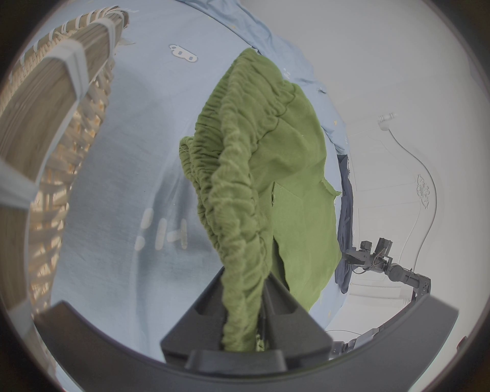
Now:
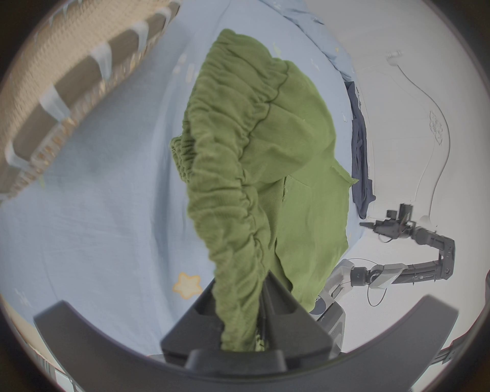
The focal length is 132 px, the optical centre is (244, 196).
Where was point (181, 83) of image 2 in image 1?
[148, 250]
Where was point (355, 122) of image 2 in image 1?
[345, 199]
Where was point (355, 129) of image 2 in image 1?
[344, 207]
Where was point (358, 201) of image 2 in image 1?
[340, 279]
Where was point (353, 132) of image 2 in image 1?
[342, 211]
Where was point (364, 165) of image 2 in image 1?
[349, 240]
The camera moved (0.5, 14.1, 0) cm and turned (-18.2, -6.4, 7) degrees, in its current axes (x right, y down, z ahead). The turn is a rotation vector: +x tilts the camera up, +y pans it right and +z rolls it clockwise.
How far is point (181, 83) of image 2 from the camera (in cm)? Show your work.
Same point in image 1: (148, 250)
Lens distortion: too large to triangulate
Estimated depth ~ 10.5 cm
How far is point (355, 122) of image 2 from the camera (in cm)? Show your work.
Same point in image 1: (345, 199)
Lens distortion: too large to triangulate
Estimated depth ~ 46.2 cm
